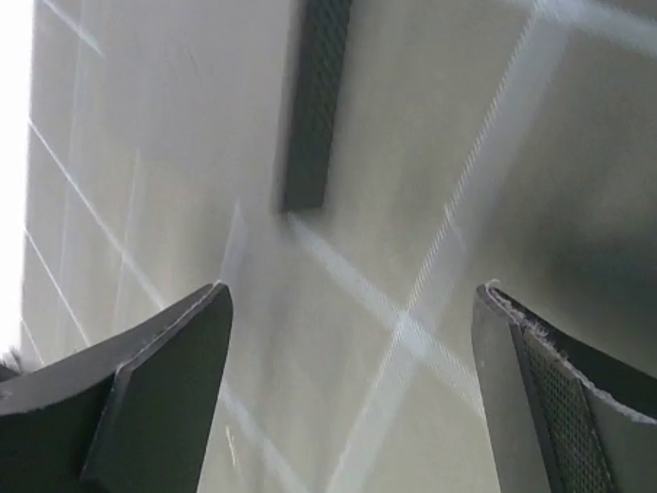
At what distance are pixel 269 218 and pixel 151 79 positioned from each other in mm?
118

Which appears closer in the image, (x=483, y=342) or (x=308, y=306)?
(x=483, y=342)

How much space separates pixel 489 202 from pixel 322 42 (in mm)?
84

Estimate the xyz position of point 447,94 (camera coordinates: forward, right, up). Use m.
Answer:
(0.157, 0.034, 0.043)

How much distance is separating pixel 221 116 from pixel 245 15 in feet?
0.148

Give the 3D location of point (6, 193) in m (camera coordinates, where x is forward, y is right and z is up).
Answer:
(0.552, -0.306, 0.051)

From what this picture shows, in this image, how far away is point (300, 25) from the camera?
0.200m

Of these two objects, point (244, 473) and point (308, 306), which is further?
point (244, 473)

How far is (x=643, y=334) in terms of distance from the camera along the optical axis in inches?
4.95

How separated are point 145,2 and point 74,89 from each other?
0.123m

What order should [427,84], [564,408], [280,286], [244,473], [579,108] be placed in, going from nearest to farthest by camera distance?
1. [564,408]
2. [579,108]
3. [427,84]
4. [280,286]
5. [244,473]

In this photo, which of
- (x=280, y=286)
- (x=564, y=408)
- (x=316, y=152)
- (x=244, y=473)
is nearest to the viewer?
(x=564, y=408)

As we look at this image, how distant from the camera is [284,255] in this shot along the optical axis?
8.93 inches

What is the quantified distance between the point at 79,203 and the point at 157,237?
4.90 inches

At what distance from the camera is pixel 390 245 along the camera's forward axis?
0.183 m

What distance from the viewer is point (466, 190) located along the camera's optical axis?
0.516 ft

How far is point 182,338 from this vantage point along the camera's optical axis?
11.1 cm

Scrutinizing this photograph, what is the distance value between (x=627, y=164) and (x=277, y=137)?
0.434ft

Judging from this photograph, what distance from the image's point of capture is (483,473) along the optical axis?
6.57 inches

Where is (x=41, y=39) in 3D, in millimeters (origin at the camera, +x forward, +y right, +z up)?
(420, -210, 152)

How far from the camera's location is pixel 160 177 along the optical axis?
30.2 centimetres

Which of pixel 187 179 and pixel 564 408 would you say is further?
pixel 187 179

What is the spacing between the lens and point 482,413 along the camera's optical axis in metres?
0.164
